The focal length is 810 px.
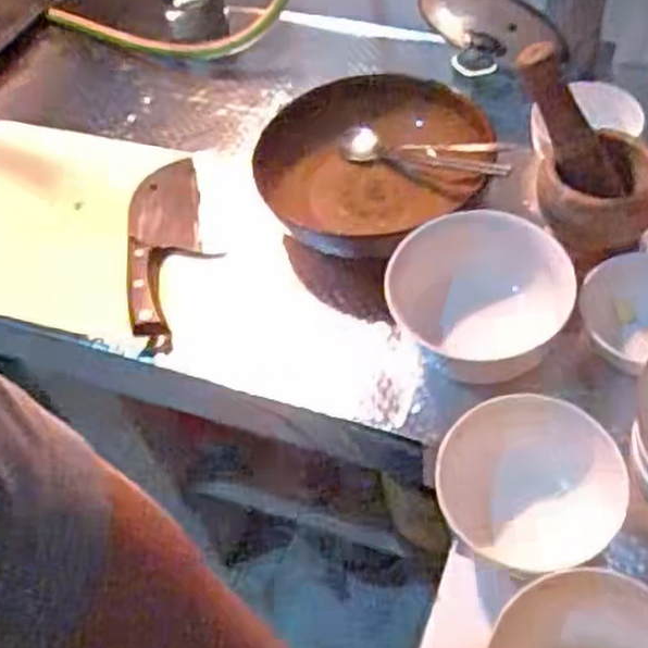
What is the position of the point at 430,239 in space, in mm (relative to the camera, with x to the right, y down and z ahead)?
(88, -71, 663)

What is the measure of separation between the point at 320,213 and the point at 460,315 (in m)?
0.18

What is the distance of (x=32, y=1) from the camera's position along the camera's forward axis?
1.05 m

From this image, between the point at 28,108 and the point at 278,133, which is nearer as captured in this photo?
the point at 278,133

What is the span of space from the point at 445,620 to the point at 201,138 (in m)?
0.55

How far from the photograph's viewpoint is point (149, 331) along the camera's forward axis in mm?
716

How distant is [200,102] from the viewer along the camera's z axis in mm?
914

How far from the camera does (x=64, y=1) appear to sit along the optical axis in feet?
3.39

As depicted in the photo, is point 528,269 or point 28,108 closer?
point 528,269

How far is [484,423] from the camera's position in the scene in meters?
0.58

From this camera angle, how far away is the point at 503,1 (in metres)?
0.77

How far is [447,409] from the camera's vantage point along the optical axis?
0.66 metres

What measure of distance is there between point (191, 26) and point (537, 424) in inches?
26.50

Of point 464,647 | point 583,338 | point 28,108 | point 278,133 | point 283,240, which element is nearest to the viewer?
point 464,647

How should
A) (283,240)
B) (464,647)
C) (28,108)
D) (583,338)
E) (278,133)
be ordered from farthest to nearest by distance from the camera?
(28,108)
(278,133)
(283,240)
(583,338)
(464,647)

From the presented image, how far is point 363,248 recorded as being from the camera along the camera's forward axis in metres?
0.69

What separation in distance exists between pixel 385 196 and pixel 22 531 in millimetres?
560

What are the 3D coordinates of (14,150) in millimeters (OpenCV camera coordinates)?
(-326, -188, 898)

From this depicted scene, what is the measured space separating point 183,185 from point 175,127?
111mm

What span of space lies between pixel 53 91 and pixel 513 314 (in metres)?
0.58

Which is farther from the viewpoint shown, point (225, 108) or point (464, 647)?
point (225, 108)

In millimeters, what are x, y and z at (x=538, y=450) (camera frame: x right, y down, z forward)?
(153, 89, 573)

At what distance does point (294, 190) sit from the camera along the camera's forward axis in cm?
81.0
